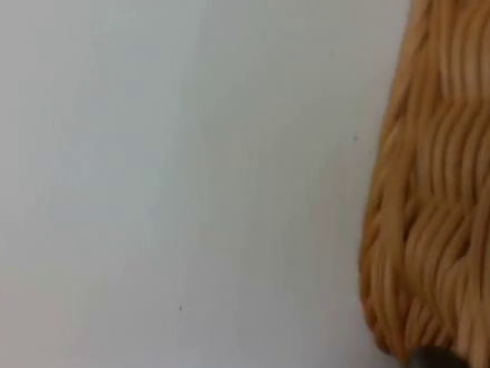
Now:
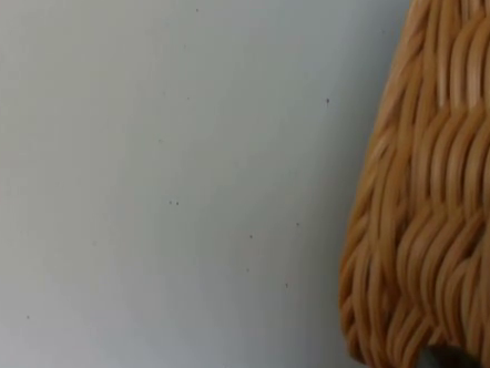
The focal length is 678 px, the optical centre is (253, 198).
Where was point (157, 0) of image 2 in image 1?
out of view
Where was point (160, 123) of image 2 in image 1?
[348, 23]
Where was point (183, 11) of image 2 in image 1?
out of view
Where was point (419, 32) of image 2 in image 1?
moved
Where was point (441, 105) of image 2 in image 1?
moved
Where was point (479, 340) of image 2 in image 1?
moved
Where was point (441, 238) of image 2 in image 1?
moved
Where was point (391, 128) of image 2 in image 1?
moved
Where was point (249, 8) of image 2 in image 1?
out of view
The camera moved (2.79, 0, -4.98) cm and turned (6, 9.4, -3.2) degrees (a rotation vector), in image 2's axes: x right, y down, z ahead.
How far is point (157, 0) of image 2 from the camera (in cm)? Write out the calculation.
Match in image 1: out of view, so can't triangulate
Depth by eye ~ 22.2 cm
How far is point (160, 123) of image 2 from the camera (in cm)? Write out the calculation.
Match in image 1: (348, 23)
Lens distortion: small
With the camera's turn undone = (348, 23) rotated by (-6, -9.4, 3.2) degrees = (243, 101)
Disparity in x = 243 - 160 = 83 px
Pixels from centre = 243 - 253 = -10 px
Depth = (focal length * move right - pixels from centre * move ahead) / disparity = (678 * 2.79 - (-10) * (-4.98)) / 83 = (1891.62 - 49.8) / 83 = 1841.82 / 83 = 22.2 cm
